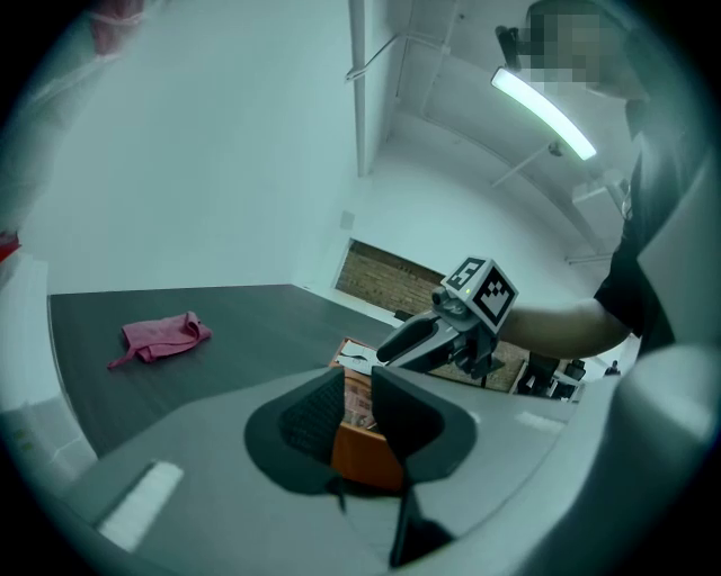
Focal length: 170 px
the spot at (305, 160) observed depth (meters) = 0.71
depth of the spot at (212, 348) (meters) = 0.25
Distance (the spot at (305, 160), the spot at (403, 404)) (meters) = 0.98
distance from camera to the spot at (350, 245) (meters) = 2.03
the spot at (240, 189) camera distance (meters) = 0.45
the spot at (290, 201) distance from viewpoint (meters) = 0.76
camera-to-spot at (403, 404) distance (meters) = 0.07
range to the spot at (383, 271) (meters) = 2.03
